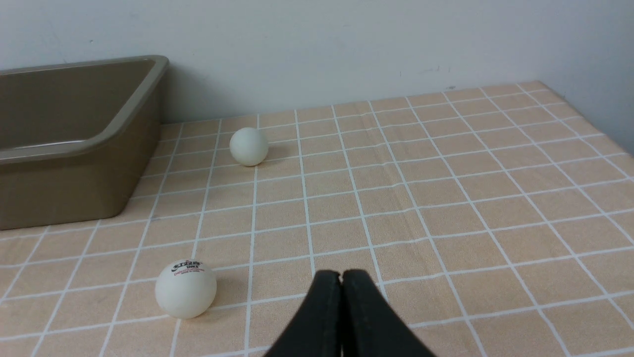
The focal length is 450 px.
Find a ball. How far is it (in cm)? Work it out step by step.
Pixel: (185, 281)
Endpoints: (155, 289), (216, 289)
Apparent size = 216 - 155 = 61 px
Real size ≈ 3.9 cm
Distance = focal length · real size / apparent size = 450 · 3.9 / 61 = 28.8 cm
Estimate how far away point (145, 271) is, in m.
0.355
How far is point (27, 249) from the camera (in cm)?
39.1
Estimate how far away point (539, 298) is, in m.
0.299
